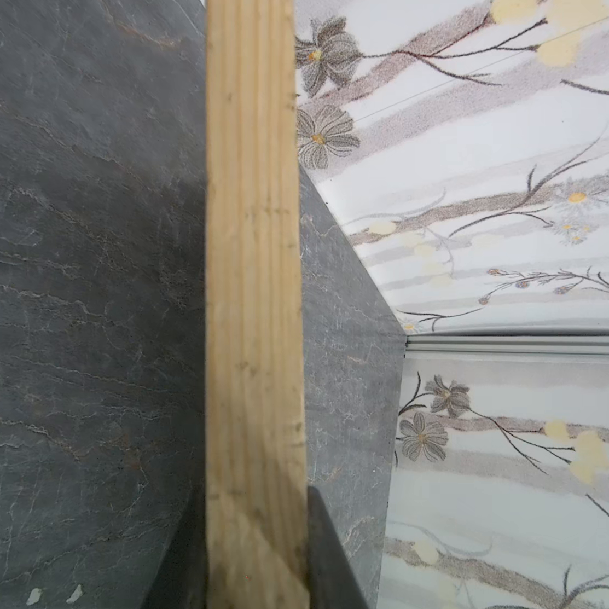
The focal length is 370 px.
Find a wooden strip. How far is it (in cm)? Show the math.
Position in the image: (274, 512)
Opposite edges: (206, 297), (300, 296)
Span in pixels = √((300 − 206)² + (297 − 296)²) = 94 px
True span ≈ 1.9 cm
Distance = focal length × true span ÷ span in pixels = 370 × 1.9 ÷ 94 = 7.5 cm
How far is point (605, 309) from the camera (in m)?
0.682
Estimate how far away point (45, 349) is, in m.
0.252
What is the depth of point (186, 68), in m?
0.371
